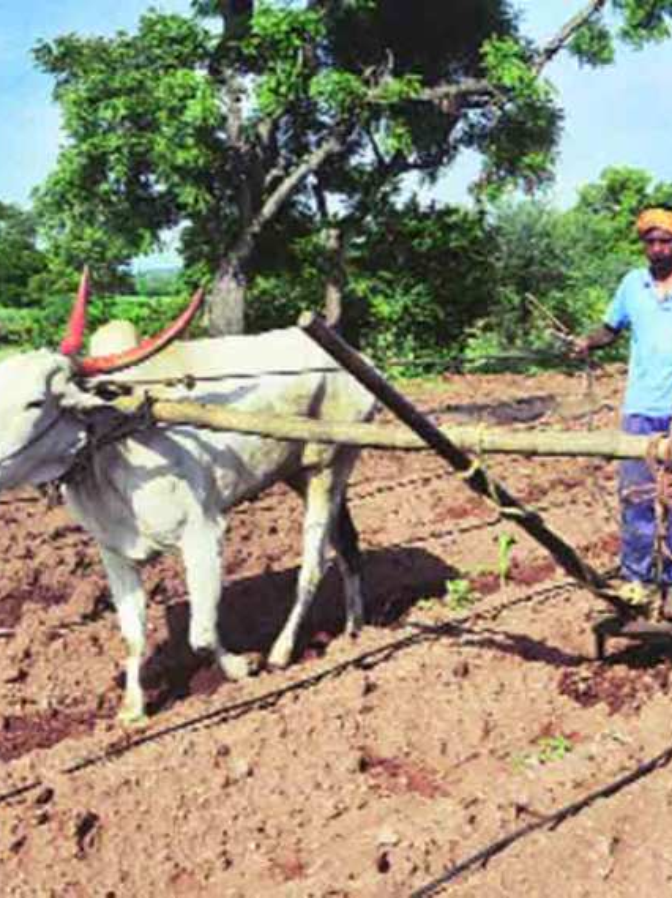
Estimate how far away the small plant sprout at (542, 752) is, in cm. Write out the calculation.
Opposite edges: (518, 759), (572, 743)
True span ≈ 26.2 cm
Span in pixels = sqrt((572 - 518)^2 + (759 - 743)^2) = 56 px
Focal length ≈ 1190 px
Distance = focal length * true span / span in pixels = 1190 * 26.2 / 56 = 556.8 cm
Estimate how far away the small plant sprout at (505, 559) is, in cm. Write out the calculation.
Opposite edges: (505, 533), (503, 586)
True span ≈ 36.8 cm
Span in pixels = sqrt((505 - 503)^2 + (586 - 533)^2) = 53 px
Distance = focal length * true span / span in pixels = 1190 * 36.8 / 53 = 826.3 cm
